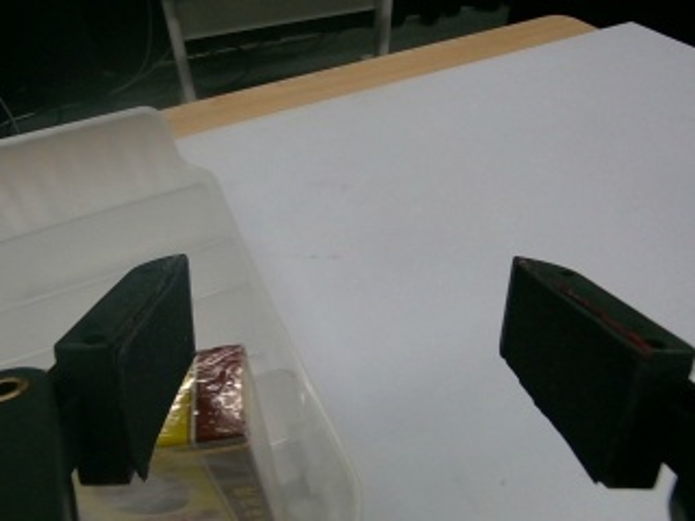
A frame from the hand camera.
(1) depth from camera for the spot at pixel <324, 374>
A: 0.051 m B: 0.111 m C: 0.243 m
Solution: C: 0.243 m
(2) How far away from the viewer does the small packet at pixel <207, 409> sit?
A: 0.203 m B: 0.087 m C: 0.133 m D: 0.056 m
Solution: B: 0.087 m
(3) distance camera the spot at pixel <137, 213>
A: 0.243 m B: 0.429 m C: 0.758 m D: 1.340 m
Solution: A: 0.243 m
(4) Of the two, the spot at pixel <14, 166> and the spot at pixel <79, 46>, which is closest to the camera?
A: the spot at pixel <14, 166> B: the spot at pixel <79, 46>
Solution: A: the spot at pixel <14, 166>
